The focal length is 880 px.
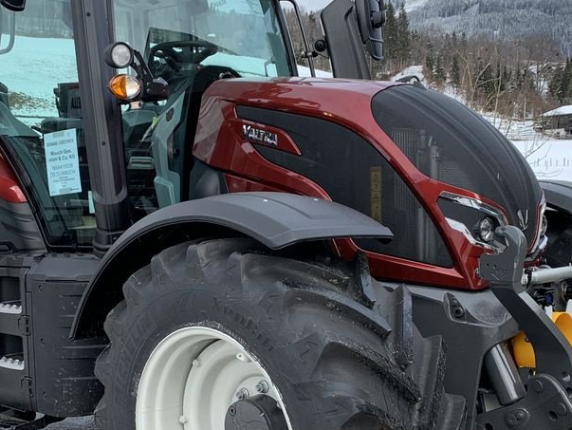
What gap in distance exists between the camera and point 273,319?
7.93ft

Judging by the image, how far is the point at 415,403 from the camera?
2349mm

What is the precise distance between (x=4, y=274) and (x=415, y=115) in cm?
181

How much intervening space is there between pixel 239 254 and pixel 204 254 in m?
0.15

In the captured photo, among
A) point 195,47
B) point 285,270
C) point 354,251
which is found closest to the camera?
point 285,270

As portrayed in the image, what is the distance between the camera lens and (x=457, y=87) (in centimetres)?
1997

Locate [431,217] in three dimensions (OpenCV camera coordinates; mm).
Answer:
(472, 11, 2916)

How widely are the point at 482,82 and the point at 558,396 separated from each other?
1577 cm

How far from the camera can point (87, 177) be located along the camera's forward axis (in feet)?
11.8

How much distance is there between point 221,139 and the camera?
3320 millimetres

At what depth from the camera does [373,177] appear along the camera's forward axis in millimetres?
2966

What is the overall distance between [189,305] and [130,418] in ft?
1.56

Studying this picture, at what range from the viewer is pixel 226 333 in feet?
8.31

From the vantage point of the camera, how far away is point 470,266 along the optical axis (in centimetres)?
287

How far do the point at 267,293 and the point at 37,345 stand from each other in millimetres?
1295

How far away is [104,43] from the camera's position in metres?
3.40

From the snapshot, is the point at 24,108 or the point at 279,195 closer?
the point at 279,195

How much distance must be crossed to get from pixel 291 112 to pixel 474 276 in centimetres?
85

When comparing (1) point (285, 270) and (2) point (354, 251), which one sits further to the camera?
(2) point (354, 251)

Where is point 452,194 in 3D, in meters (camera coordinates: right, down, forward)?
(0.54, -0.07, 2.93)

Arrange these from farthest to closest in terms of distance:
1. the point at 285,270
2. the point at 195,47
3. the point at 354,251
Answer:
the point at 195,47, the point at 354,251, the point at 285,270

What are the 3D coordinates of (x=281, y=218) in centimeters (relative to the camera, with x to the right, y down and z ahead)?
(-2, 1, 252)

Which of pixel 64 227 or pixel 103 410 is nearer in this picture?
pixel 103 410
